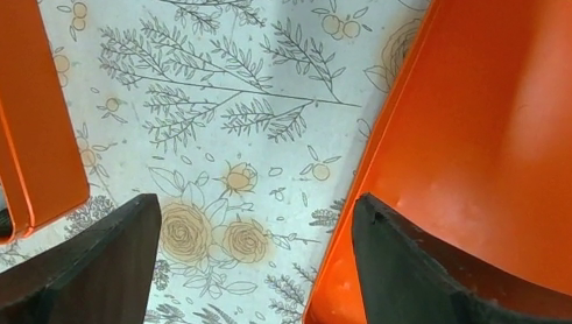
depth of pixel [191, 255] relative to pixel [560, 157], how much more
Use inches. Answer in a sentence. From the viewpoint, pixel [191, 255] is farther than pixel [560, 157] by approximately 3.0 inches.
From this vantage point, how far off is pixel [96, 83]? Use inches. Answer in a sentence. From the viewpoint of this photo, pixel [96, 83] is 11.7 inches away.
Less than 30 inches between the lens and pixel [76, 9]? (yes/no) Yes.
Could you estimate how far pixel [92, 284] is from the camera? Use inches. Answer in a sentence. The estimated depth of pixel [92, 284] from the camera is 3.5 inches.
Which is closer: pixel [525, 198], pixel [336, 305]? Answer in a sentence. Looking at pixel [525, 198] and pixel [336, 305], the camera sits closer to pixel [525, 198].
